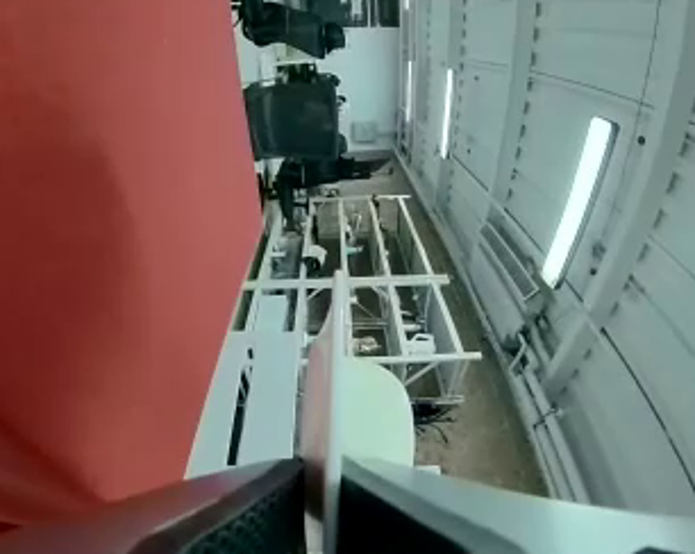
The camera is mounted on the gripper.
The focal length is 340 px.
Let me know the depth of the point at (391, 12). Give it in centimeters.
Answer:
475.6
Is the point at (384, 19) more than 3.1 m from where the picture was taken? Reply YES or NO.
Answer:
YES
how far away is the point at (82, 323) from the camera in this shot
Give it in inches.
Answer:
7.1
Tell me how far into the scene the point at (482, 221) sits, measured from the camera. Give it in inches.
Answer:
165.5
